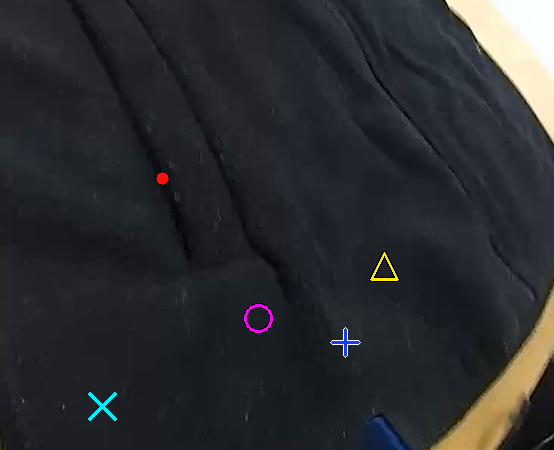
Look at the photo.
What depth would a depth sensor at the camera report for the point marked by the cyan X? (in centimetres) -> 11.7
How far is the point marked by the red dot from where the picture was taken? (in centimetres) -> 16.3
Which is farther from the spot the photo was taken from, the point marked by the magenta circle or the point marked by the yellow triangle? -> point marked by the yellow triangle
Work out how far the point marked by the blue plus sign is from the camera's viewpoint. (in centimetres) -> 17.2
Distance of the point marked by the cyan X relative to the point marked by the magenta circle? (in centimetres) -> 6.1
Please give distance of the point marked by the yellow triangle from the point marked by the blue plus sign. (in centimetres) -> 5.0
